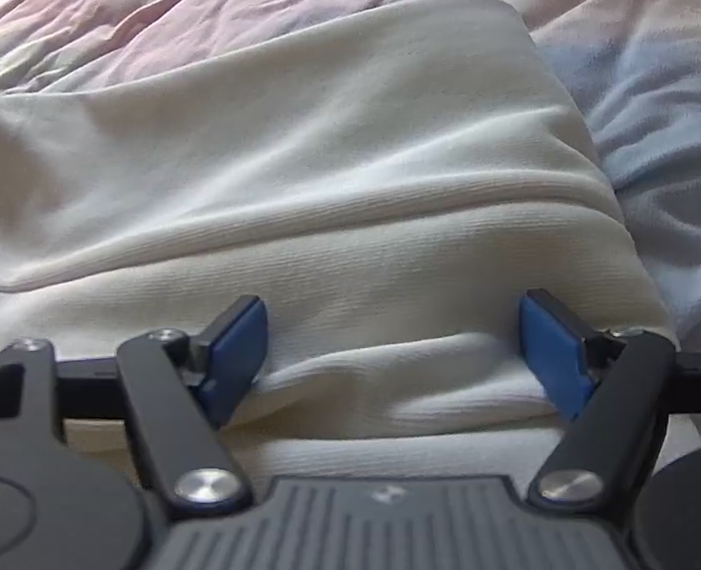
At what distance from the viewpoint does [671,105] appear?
23.7cm

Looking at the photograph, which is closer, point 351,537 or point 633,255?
point 351,537

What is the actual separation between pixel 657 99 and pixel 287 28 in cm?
24.3

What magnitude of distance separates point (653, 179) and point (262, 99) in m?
0.17

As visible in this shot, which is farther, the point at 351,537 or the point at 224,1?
the point at 224,1

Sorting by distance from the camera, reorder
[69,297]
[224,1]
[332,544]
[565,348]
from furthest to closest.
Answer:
1. [224,1]
2. [69,297]
3. [565,348]
4. [332,544]

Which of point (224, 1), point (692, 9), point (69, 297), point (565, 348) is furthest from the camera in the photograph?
point (224, 1)

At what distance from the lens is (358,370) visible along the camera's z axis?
0.15 m

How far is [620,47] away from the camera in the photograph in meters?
0.27

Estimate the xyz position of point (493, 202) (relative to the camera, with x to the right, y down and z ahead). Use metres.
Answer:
(0.044, -0.025, 0.185)

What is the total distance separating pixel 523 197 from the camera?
185mm

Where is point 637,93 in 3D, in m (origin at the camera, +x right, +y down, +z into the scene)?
(0.130, -0.083, 0.249)

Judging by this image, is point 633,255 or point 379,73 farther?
point 379,73

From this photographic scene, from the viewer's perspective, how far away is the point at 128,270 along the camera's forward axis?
17.9 centimetres

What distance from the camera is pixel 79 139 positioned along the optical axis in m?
0.27

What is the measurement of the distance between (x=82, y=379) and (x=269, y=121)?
0.19m

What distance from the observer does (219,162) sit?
252 mm

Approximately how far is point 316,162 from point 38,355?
0.16 meters

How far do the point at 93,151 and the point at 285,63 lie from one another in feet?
0.33

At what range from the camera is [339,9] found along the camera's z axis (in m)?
0.38

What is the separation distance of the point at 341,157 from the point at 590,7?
0.603ft

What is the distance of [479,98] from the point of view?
235mm

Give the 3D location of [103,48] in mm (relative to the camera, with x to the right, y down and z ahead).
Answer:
(-201, -179, 441)
